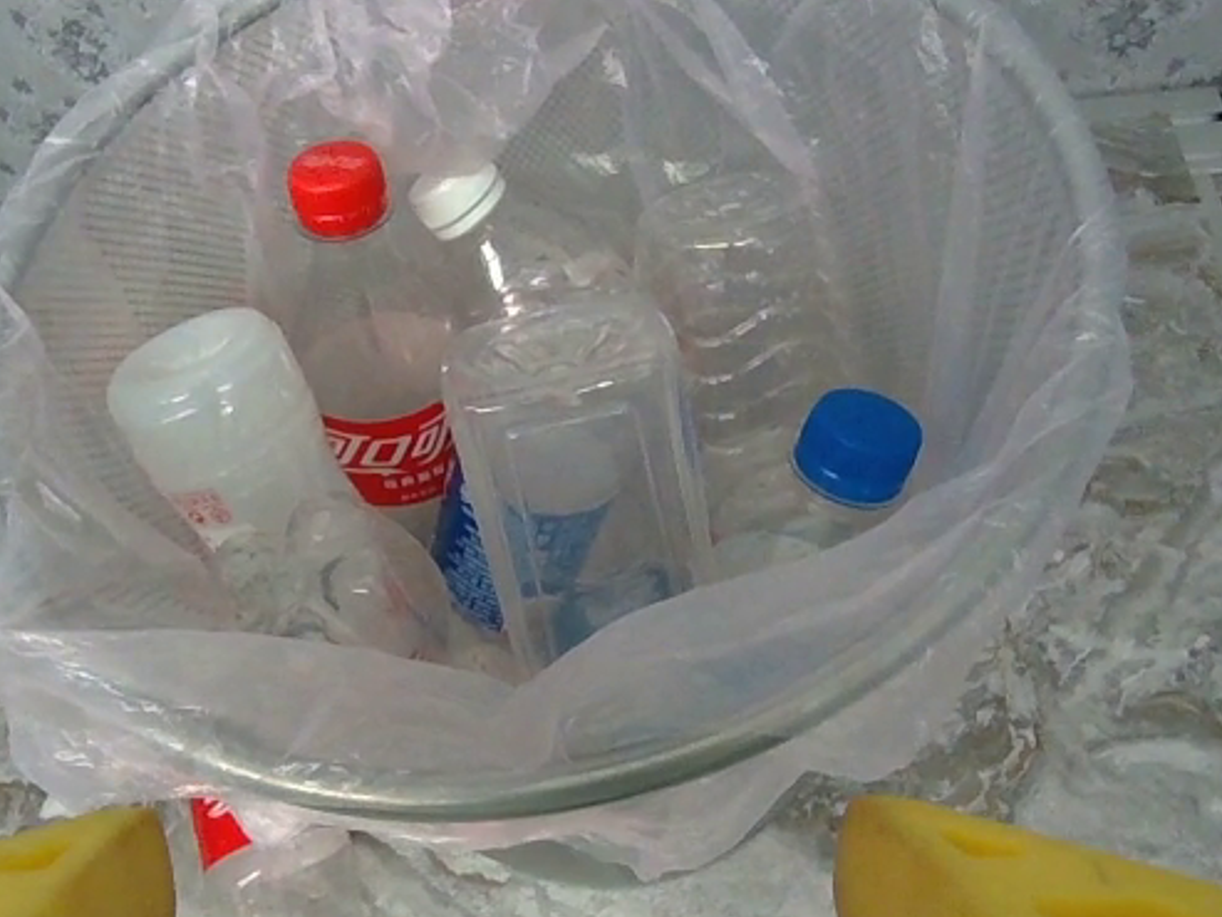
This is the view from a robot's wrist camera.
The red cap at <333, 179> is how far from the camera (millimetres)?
Approx. 294 millimetres.

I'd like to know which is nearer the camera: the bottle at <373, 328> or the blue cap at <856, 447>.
The blue cap.

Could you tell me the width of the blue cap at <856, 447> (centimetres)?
Approx. 2.9 centimetres.

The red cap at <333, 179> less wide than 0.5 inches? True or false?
False.

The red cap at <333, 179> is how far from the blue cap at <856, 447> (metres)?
Approx. 0.171 metres.

